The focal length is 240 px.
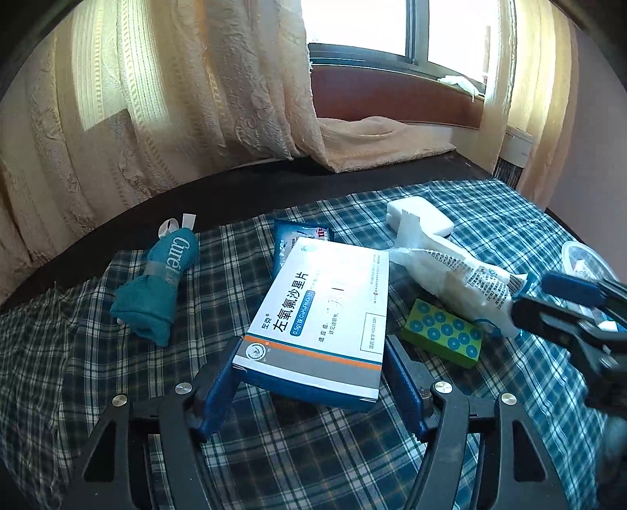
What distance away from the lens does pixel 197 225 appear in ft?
0.846

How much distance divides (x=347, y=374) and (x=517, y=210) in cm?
40.8

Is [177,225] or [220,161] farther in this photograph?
[220,161]

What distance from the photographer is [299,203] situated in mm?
279

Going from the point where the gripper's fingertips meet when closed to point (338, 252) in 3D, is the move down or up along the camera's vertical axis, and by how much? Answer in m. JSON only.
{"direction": "up", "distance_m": 0.050}

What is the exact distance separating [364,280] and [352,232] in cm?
11.7

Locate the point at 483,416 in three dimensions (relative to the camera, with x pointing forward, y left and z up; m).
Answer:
(0.057, -0.057, -0.048)

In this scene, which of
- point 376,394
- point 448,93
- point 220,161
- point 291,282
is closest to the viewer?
point 376,394

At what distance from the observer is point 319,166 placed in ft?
1.116

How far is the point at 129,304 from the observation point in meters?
0.140

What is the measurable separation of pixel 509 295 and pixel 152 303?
25.5 centimetres

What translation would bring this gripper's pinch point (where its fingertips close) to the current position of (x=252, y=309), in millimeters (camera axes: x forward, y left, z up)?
(51, 48, 9)

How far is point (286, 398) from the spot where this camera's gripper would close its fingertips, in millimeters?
46

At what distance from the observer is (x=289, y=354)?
0.327 feet

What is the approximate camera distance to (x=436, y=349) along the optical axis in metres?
0.146

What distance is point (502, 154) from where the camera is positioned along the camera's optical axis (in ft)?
1.416

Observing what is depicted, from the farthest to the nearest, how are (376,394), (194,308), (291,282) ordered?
(194,308), (291,282), (376,394)

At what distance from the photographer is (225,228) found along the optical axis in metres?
0.252

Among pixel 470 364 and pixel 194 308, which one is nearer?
pixel 470 364

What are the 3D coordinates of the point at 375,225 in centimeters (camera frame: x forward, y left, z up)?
(24.9, -6.4, 5.4)

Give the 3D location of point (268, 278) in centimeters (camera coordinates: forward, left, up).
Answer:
(20.2, 4.0, -0.2)

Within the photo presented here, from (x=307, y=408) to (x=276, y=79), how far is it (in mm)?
299

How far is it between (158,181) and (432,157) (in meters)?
0.498

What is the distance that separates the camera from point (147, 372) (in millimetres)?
141

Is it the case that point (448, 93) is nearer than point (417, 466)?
No

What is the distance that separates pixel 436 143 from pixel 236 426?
22.62 inches

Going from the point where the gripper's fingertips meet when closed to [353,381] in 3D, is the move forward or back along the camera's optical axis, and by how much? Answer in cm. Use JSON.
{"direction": "back", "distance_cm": 3.8}
